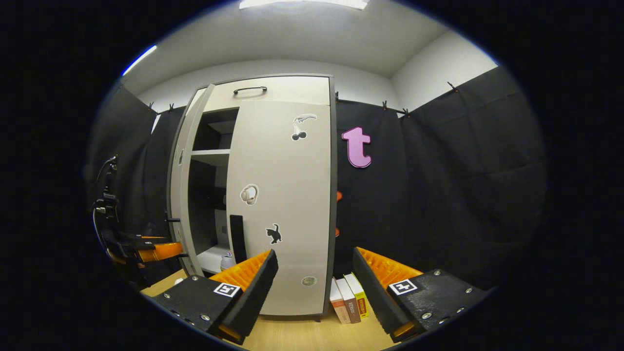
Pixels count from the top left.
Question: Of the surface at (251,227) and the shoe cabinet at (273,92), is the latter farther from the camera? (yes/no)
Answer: yes

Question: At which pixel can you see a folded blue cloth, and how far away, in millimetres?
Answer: not in this picture

